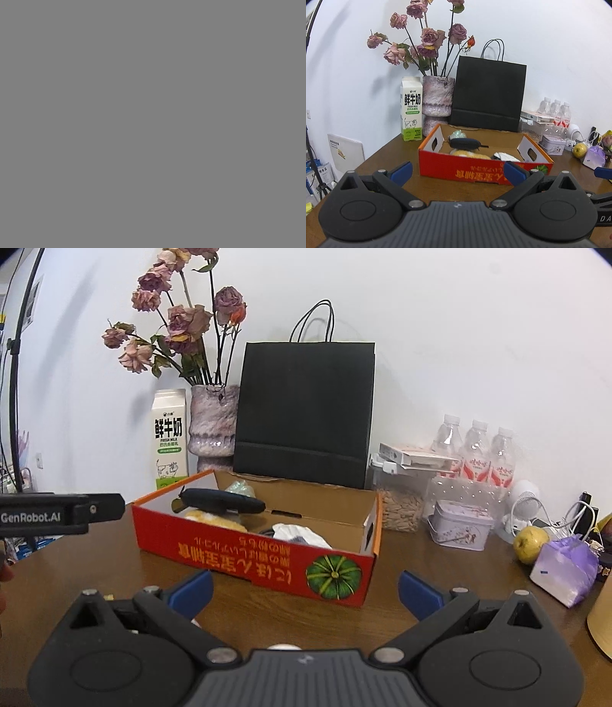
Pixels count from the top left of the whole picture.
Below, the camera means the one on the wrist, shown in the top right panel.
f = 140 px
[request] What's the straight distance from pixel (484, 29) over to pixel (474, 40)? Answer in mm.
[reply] 256 mm
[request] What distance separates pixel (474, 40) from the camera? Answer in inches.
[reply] 13.7 in
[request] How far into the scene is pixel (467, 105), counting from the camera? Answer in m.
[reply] 0.505 m
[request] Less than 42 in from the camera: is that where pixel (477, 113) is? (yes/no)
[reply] Yes
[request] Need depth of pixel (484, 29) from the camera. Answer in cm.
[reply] 51.1 cm
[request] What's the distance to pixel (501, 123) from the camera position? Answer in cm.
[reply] 50.1 cm
